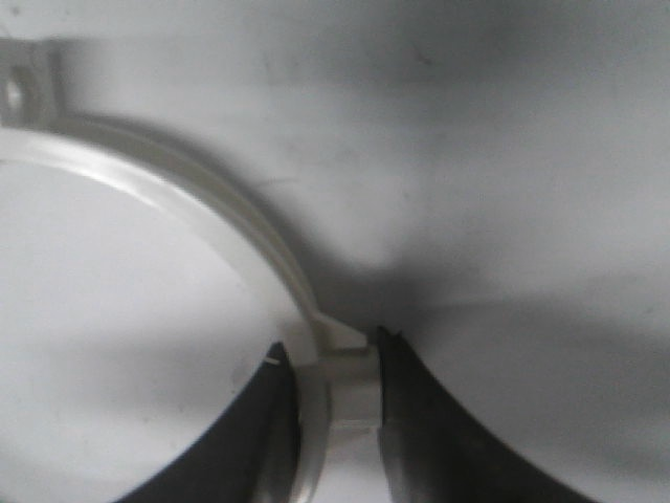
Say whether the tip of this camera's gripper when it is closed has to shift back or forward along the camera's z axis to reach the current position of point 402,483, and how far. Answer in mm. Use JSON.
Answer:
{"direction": "back", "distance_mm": 22}

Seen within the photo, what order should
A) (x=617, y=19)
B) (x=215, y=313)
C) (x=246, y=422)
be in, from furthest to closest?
(x=215, y=313) > (x=617, y=19) > (x=246, y=422)

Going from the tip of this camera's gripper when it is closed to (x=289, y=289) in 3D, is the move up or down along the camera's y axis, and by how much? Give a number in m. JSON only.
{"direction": "up", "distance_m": 0.021}

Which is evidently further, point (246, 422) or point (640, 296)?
point (640, 296)

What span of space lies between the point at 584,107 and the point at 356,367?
0.07 meters

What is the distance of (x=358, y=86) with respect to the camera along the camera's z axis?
0.366ft

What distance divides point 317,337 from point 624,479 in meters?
0.10

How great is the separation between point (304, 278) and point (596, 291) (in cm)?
6.9

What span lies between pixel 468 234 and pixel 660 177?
0.04 m

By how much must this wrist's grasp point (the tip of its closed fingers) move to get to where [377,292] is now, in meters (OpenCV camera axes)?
(0.008, -0.019, 0.008)

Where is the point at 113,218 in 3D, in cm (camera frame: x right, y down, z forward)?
(-5.0, -0.5, 11.8)

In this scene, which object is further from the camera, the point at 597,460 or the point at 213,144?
the point at 597,460

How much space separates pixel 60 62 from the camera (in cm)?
11.1

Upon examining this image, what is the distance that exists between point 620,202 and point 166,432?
0.409 feet

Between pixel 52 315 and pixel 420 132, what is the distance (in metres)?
0.10

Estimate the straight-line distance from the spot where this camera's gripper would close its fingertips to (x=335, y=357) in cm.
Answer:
1.7

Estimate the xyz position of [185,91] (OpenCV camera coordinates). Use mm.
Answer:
(-32, -32, 113)

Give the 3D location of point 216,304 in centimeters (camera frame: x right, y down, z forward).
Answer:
(-2.8, 1.6, 12.6)

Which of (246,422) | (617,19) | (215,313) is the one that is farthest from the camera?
(215,313)

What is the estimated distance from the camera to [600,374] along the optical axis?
0.422 feet

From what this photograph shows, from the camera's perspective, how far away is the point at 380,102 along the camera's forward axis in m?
0.11

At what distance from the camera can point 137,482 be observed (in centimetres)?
14.1

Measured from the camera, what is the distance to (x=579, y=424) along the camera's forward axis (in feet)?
0.43

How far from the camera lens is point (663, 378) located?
129 millimetres

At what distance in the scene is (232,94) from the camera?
4.43 inches

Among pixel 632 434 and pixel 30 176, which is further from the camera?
pixel 632 434

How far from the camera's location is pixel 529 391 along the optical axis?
0.13m
